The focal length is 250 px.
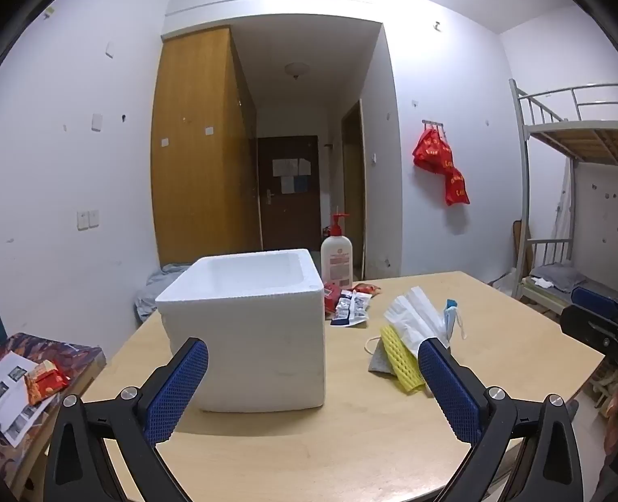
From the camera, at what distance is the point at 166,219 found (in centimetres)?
164.8

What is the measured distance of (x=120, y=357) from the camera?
342mm

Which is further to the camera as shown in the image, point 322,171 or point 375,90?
point 322,171

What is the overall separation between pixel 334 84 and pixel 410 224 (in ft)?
7.791

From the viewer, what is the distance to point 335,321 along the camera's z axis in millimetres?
479

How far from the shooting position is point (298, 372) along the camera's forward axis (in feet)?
0.810

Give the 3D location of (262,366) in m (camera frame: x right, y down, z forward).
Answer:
(-0.050, 0.121, 0.242)

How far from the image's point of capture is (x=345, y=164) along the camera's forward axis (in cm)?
313.0

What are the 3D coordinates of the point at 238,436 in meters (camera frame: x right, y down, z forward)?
(-0.082, 0.209, 0.218)

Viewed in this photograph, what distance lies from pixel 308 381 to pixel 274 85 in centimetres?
360.2

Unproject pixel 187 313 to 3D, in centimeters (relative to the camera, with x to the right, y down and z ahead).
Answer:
(-12.0, 6.0, 22.1)

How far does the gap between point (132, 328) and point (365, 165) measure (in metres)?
2.440

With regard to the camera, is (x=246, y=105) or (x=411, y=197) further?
(x=246, y=105)

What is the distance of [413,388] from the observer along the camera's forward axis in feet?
0.884

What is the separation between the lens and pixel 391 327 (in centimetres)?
35.2

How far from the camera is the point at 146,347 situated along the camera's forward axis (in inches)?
15.31

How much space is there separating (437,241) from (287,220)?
2892 mm

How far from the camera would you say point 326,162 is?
415.2 cm

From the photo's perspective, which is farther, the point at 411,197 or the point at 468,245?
the point at 468,245

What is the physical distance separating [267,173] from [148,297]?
3256 millimetres

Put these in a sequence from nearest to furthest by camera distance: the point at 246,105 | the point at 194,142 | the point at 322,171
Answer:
the point at 194,142 < the point at 246,105 < the point at 322,171

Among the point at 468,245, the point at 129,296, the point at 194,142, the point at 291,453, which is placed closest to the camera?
the point at 291,453

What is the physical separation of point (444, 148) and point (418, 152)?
9.14 inches
